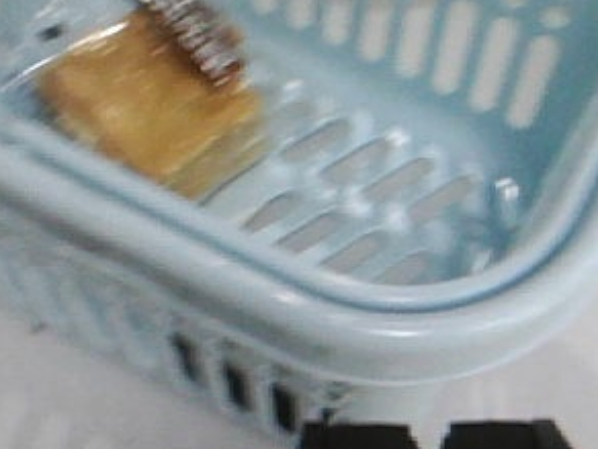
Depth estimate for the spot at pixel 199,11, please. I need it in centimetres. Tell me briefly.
The distance from the camera to the spot at pixel 199,11 is 42.0 centimetres.
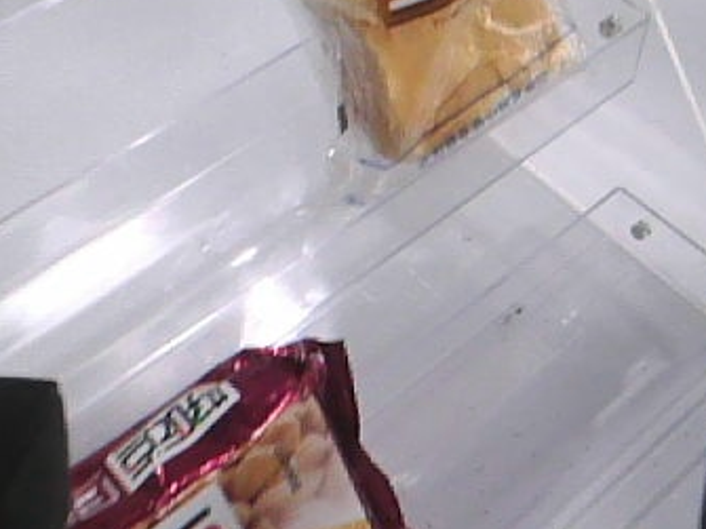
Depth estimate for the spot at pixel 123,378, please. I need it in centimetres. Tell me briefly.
The distance from the camera to the spot at pixel 123,378 is 43.9 centimetres.
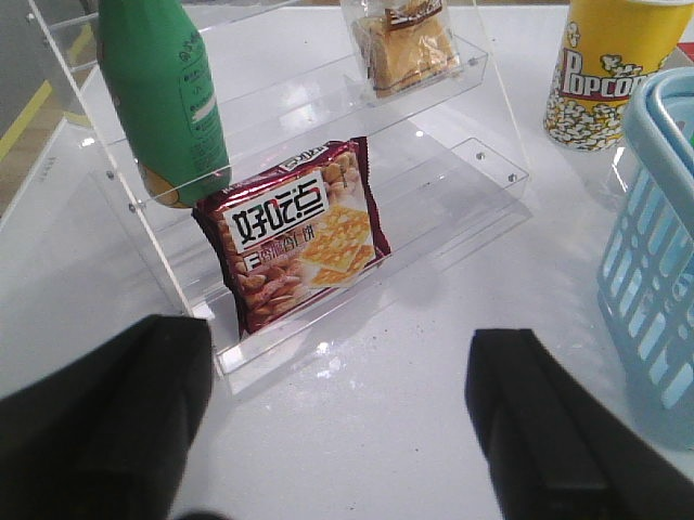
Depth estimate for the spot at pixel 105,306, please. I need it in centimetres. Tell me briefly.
The distance from the camera to the spot at pixel 105,306 is 46.5 centimetres.
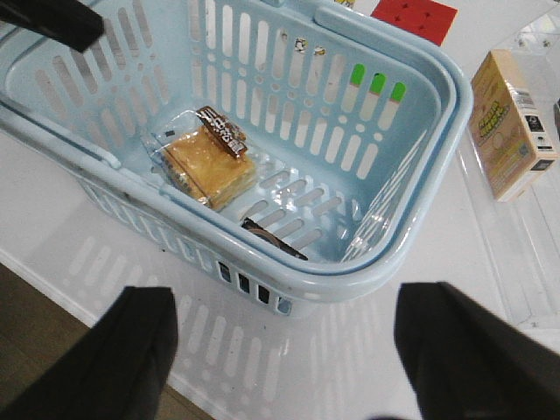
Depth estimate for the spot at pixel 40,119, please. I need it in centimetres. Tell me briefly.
The distance from the camera to the spot at pixel 40,119 is 27.3 centimetres.
